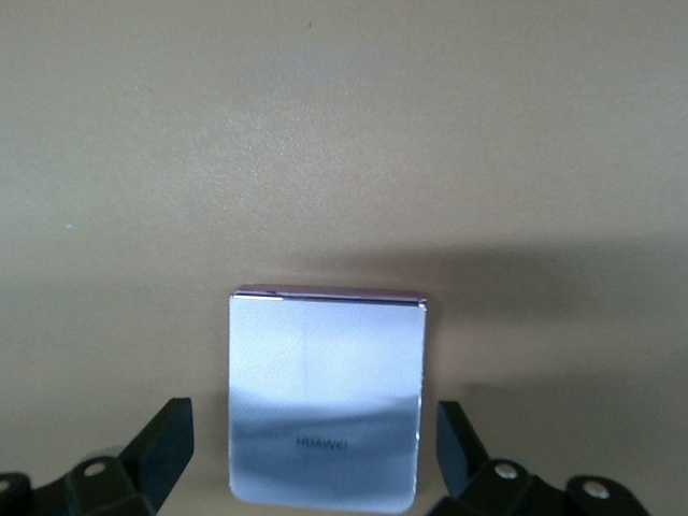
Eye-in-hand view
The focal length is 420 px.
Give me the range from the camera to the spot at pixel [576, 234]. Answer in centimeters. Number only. 15.8
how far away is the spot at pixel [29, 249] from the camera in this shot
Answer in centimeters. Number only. 18.3
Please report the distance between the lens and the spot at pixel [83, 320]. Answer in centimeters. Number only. 18.3
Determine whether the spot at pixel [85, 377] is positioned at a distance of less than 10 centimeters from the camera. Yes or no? No.
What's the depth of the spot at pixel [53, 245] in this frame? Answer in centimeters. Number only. 18.2
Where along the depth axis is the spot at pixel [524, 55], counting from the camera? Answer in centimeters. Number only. 15.4
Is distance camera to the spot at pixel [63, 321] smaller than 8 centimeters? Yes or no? No.
